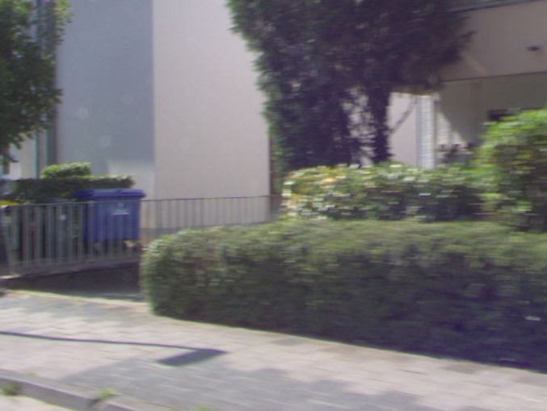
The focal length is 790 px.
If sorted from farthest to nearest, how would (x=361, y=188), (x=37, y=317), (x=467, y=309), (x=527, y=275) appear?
(x=37, y=317)
(x=361, y=188)
(x=467, y=309)
(x=527, y=275)

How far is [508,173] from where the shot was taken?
6819mm

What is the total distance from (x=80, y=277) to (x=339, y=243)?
21.6ft

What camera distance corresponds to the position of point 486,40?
10526 millimetres

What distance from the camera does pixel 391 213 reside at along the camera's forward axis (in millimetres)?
7879

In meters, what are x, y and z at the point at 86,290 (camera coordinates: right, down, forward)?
(-2.67, 1.18, 11.97)

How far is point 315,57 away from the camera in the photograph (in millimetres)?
9715

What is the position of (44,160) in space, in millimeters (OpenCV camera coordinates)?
(-5387, -1044, 19811)

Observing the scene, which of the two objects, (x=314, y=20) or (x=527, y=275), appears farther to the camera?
(x=314, y=20)

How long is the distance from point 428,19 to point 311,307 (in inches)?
195

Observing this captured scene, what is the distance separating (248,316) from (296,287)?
0.79 meters

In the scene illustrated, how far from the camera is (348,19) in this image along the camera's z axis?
31.0 ft

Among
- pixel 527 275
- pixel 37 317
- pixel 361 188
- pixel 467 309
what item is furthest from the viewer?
pixel 37 317

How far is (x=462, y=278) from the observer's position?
613 centimetres

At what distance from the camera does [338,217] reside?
8.44 meters

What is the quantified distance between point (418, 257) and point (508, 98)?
672 cm

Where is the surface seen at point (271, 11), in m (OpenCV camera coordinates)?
(-0.01, -2.39, 10.19)

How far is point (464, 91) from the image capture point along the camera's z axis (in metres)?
12.7

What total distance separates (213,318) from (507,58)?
5.19 metres

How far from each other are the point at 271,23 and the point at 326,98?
4.01 feet

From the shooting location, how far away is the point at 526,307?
5707 millimetres

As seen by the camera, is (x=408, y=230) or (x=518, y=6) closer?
(x=408, y=230)

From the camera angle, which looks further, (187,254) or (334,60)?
(334,60)
